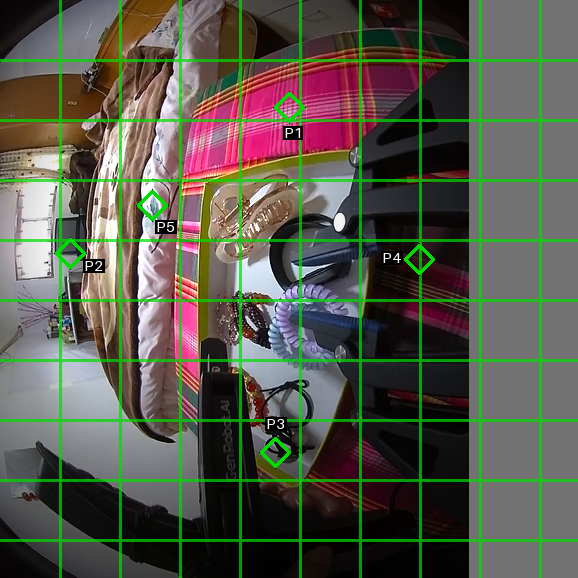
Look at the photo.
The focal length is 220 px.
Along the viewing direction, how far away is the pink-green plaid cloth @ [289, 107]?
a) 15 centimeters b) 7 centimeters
a)
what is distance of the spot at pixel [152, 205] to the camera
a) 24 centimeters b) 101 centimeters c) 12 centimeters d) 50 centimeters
d)
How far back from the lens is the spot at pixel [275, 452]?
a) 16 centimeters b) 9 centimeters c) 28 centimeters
a)
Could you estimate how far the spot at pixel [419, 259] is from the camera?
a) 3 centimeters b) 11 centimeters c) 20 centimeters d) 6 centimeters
b)
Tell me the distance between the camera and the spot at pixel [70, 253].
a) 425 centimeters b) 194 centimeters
b)
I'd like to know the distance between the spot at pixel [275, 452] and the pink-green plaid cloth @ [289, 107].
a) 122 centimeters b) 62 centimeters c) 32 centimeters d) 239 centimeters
c)
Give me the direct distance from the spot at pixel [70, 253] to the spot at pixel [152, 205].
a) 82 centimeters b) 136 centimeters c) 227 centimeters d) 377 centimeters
c)
